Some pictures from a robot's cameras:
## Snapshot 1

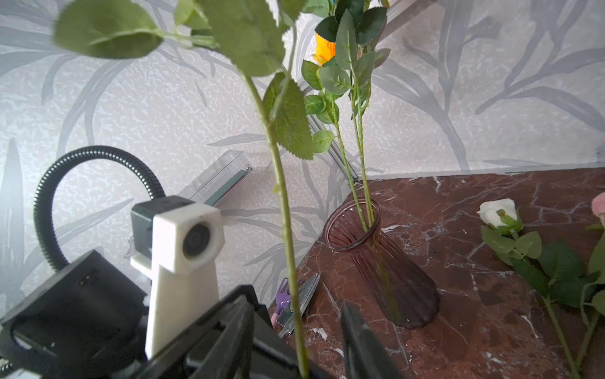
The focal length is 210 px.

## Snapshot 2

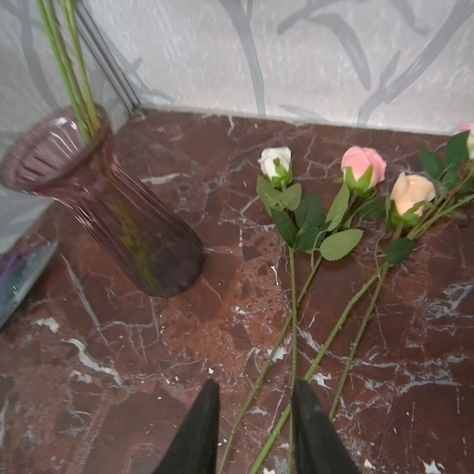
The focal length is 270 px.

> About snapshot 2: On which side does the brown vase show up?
left
